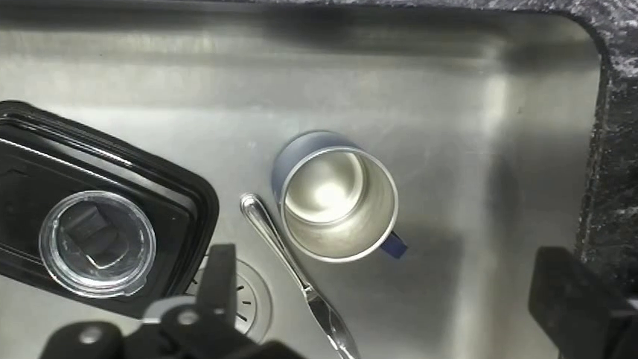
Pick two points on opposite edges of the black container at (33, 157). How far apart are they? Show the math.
Real span ≈ 13.7 cm
Edge pixels: (48, 290), (107, 135)
Span in pixels = √((107 − 48)² + (290 − 135)²) = 166 px
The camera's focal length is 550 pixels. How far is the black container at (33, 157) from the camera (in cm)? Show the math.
Distance from the camera = focal length × real span ÷ span in pixels = 550 × 13.7 ÷ 166 = 45.4 cm
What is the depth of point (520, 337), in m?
0.48
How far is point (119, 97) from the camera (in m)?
0.47
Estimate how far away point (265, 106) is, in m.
0.48
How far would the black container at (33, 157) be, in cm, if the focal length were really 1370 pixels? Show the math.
Distance from the camera = focal length × real span ÷ span in pixels = 1370 × 13.7 ÷ 166 = 113.1 cm
